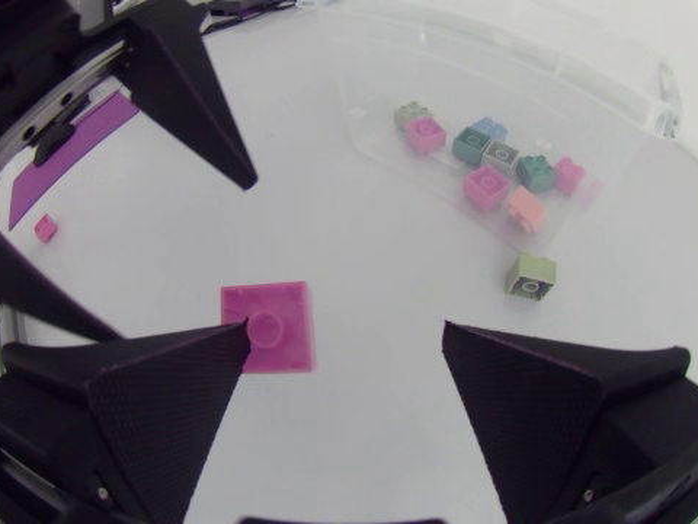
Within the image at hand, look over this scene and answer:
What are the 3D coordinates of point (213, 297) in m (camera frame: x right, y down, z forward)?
(-0.114, 0.031, 0.261)

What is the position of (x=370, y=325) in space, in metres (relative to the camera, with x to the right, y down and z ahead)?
(0.015, 0.046, 0.238)

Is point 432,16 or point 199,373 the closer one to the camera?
point 199,373

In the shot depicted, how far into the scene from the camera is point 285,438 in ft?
0.652

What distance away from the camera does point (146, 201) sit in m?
0.335

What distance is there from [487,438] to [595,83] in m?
0.154

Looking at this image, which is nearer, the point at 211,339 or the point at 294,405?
the point at 211,339

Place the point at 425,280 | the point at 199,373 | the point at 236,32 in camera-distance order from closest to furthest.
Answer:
1. the point at 199,373
2. the point at 425,280
3. the point at 236,32

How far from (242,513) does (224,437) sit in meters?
0.058

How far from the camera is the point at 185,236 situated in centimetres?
29.9

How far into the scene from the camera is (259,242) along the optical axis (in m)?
0.287

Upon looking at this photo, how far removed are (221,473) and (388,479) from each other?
11.4cm

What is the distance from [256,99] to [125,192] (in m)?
0.226

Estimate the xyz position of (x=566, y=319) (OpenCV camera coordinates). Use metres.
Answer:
(0.173, 0.048, 0.221)

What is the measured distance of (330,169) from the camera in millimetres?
327

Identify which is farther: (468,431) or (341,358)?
(341,358)

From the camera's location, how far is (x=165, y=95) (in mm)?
108

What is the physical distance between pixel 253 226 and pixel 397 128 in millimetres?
156

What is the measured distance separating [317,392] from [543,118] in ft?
0.735

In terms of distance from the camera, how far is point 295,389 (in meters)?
0.217

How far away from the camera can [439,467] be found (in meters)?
0.180

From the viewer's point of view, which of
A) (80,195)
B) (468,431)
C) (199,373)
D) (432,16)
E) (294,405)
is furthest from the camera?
(80,195)

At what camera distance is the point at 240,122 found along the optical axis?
394 mm
